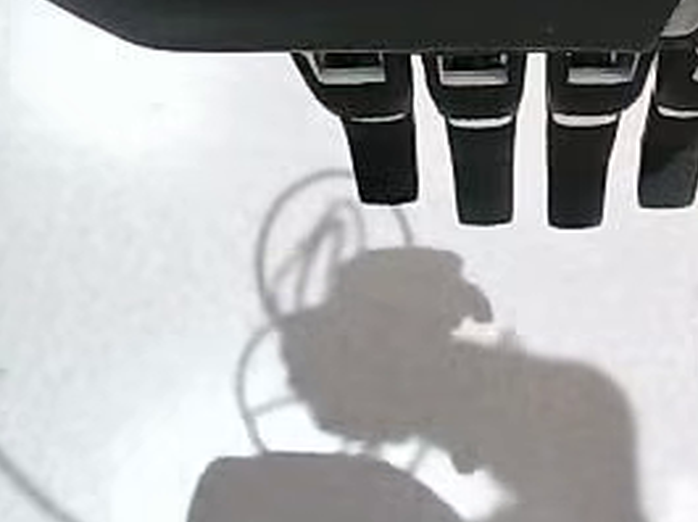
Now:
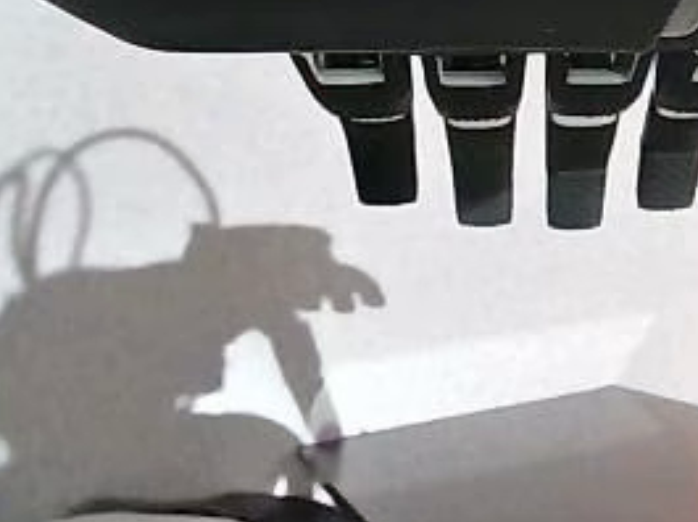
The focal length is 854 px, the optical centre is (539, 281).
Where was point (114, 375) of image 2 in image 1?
[340, 470]
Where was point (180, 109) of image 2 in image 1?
[433, 218]
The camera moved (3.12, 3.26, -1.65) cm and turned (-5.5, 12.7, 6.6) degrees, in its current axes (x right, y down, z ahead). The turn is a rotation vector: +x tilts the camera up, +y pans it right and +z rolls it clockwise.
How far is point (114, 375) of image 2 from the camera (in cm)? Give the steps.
In image 1: (340, 470)
Lens distortion: small
With the camera's turn undone = (340, 470) rotated by (5.5, -12.7, -6.6) degrees = (153, 431)
Shift in y = 431 - 375 = 56 px
Pixels from centre = 431 - 281 = 150 px
Depth = (focal length · move down - pixels from centre · move ahead) / shift = (854 · 3.26 - 150 · (-1.65)) / 56 = (2784.04 - (-247.5)) / 56 = 3031.54 / 56 = 54.1 cm
